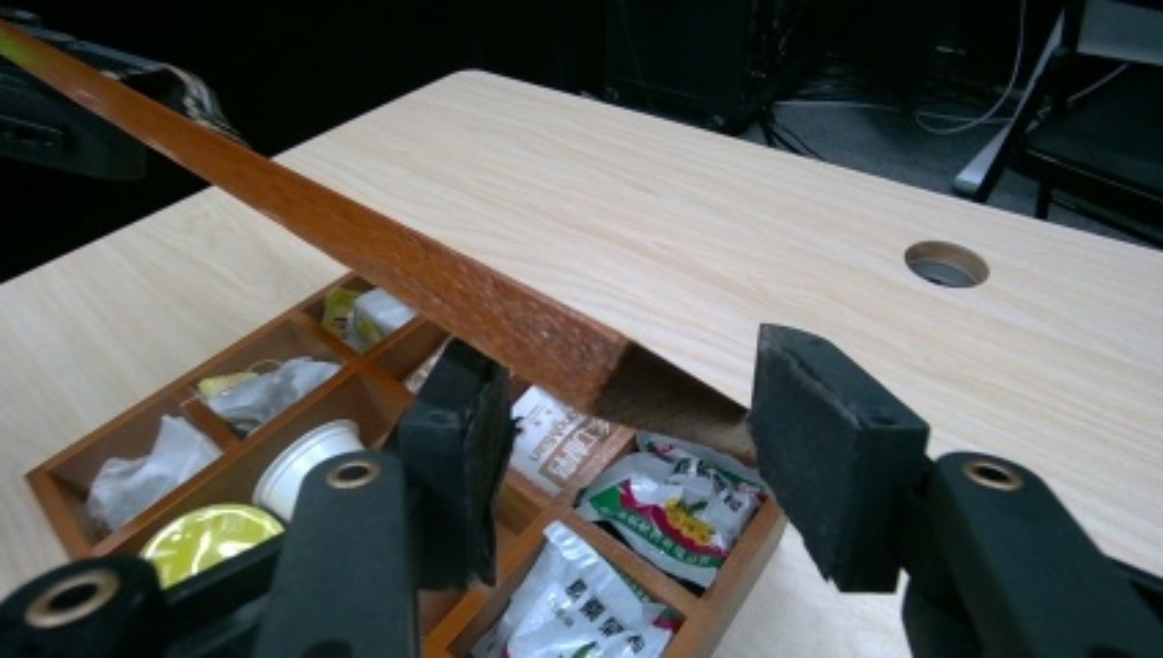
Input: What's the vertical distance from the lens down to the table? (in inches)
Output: 10 inches
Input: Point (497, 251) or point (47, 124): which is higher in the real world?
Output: point (47, 124)
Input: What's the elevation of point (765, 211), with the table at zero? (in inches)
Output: 0 inches
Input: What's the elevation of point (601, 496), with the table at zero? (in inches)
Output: 2 inches
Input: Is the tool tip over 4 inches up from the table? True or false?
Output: true
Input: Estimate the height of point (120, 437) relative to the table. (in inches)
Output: 2 inches
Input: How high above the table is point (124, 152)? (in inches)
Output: 7 inches
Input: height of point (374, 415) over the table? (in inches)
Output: 1 inch
